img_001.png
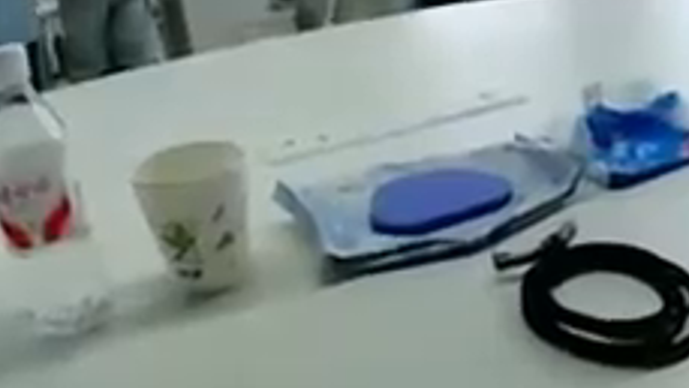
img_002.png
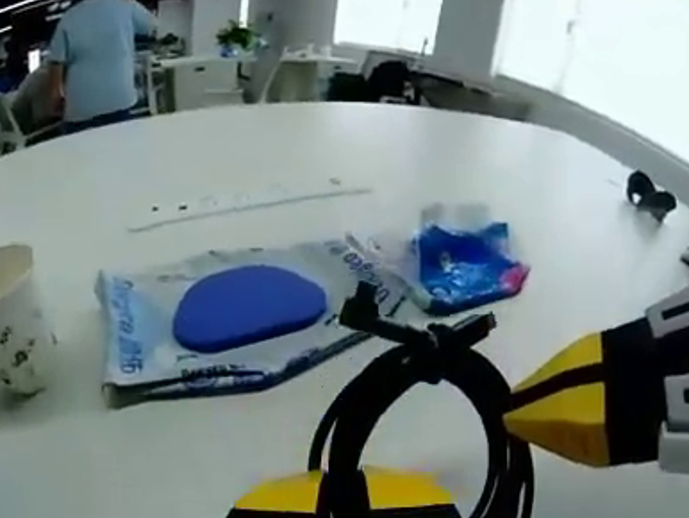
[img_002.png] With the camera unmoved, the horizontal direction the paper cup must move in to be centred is right.
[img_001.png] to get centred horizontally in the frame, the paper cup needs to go right.
